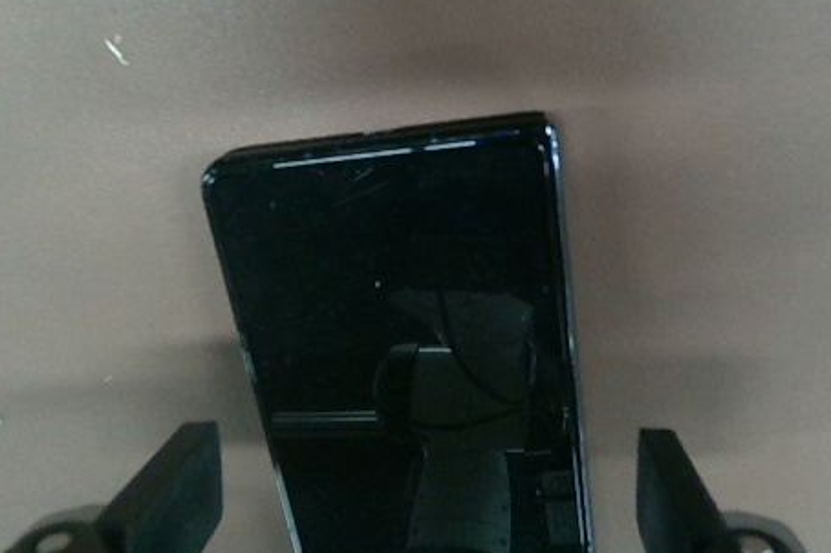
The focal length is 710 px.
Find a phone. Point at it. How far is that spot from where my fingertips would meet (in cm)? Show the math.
Where the fingertips would meet: at (435, 443), depth ≈ 16.4 cm
Phone: at (394, 260), depth ≈ 14.4 cm
Ahead = object depth - fingertip depth = 14.4 - 16.4 = -2.0 cm
Right of the fingertips ≈ -0.7 cm
Down from the fingertips ≈ -4.5 cm
Straight-line distance = sqrt(ahead^2 + right^2 + down^2) = sqrt((-2.0)^2 + (-0.7)^2 + (-4.5)^2) = 5.0 cm
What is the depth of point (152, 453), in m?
0.171
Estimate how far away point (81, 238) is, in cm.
15.1
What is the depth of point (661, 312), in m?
0.158
